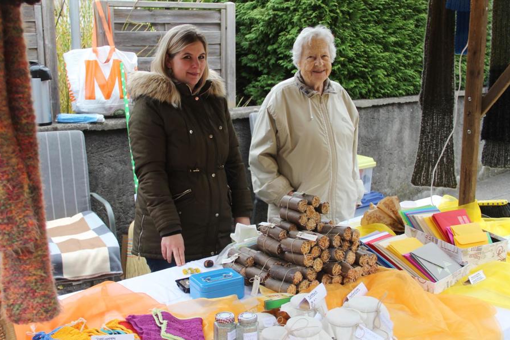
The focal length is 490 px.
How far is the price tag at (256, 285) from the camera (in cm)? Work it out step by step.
Edge pixels: (257, 275), (254, 296)
True size ≈ 8.2 cm
Apparent size = √((257 - 254)² + (296 - 275)²) = 21 px
Depth = focal length × true size / apparent size = 490 × 8.2 / 21 = 191.3 cm
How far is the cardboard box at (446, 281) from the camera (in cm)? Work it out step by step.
Edge pixels: (414, 279), (472, 267)
True size ≈ 23.7 cm
Apparent size = √((472 - 414)² + (279 - 267)²) = 59 px
Depth = focal length × true size / apparent size = 490 × 23.7 / 59 = 196.8 cm
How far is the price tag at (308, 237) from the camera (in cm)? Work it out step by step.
Edge pixels: (297, 234), (317, 239)
True size ≈ 8.1 cm
Apparent size = √((317 - 297)² + (239 - 234)²) = 21 px
Depth = focal length × true size / apparent size = 490 × 8.1 / 21 = 189.0 cm
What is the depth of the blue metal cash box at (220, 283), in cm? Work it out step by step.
Edge pixels: (189, 283), (244, 283)
True size ≈ 20.9 cm
Apparent size = 244 - 189 = 55 px
Depth = focal length × true size / apparent size = 490 × 20.9 / 55 = 186.2 cm
